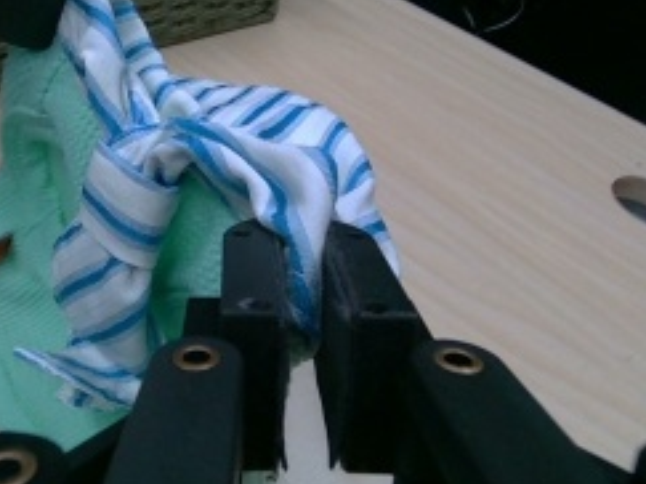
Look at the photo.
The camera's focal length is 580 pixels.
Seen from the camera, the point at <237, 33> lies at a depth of 426 millimeters.
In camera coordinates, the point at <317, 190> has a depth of 96 millimeters.
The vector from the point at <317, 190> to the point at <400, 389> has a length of 36 millimeters.
